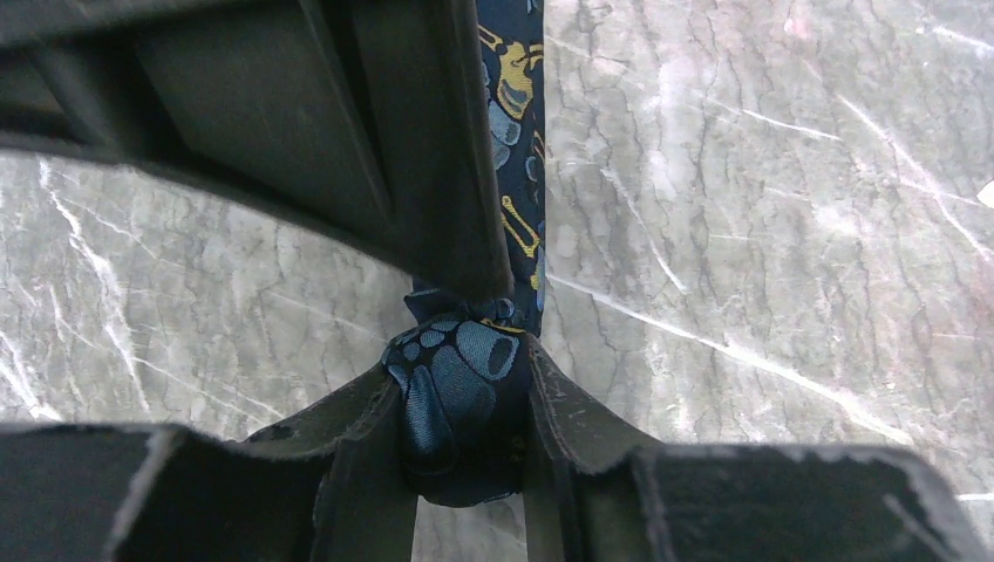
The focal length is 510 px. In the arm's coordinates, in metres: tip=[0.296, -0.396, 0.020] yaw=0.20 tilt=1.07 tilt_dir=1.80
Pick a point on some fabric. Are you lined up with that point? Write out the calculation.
Fabric: at (454, 362)
Going straight down, the gripper lands at: (475, 343)
Offset right in the image ≈ -0.001 m
Offset up in the image ≈ -0.007 m
Image right, in the arm's axes = (cos(yaw), sin(yaw)) = (cos(0.20), sin(0.20)) = (0.980, 0.199)
Image up, in the arm's axes = (-sin(yaw), cos(yaw)) = (-0.199, 0.980)
Move = offset right × image right + offset up × image up = -0.001 × (0.980, 0.199) + (-0.007) × (-0.199, 0.980) = (0.000, -0.007) m
Goal = tip + move = (0.296, -0.396) + (0.000, -0.007) = (0.296, -0.403) m
Distance to move = √(0.000² + (-0.007)²) = 0.007 m
Lined up (within 0.02 m)? 0.007 < 0.02, so yes
